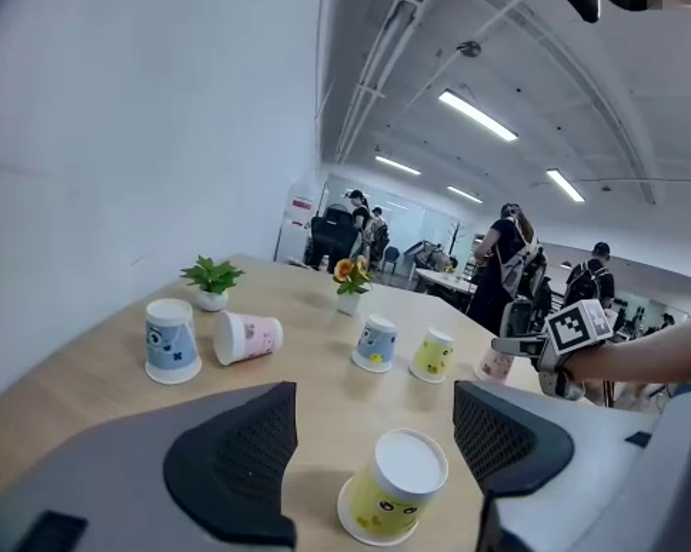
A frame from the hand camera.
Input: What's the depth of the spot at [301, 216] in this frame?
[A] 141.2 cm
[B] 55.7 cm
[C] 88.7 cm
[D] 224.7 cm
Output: D
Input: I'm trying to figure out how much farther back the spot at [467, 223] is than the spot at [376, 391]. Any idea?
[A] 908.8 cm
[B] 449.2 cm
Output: B
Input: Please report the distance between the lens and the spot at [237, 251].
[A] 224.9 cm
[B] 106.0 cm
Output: B
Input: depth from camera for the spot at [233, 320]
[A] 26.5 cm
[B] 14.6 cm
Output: A
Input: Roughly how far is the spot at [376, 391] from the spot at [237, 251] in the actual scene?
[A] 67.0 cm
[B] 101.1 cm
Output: B
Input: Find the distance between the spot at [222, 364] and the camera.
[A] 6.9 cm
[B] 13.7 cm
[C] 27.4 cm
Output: C
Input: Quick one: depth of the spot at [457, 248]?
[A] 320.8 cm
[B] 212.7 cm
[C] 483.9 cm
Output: C
